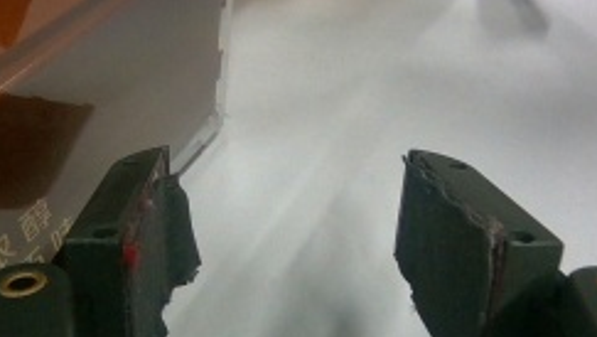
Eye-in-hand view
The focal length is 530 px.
I need to know which is nearer the camera, the spot at (256, 178) or the spot at (23, 84).
Answer: the spot at (23, 84)
how much further is the spot at (293, 318) than the spot at (106, 15) from the cam
I need it in centimeters.
Answer: about 3.6 cm
Pick the nearer of the spot at (485, 30) and the spot at (490, 232).
Answer: the spot at (490, 232)
Roughly how far is the spot at (293, 318) from the spot at (23, 84) in the actual scene? I need it in centimeters.
Answer: about 7.5 cm
Can you tell how far the spot at (219, 45) is from the camera? I need it in centimeters.
Answer: about 12.4 cm
The spot at (256, 178) is how far from the spot at (106, 15)? I need it in centimeters.
Answer: about 6.8 cm
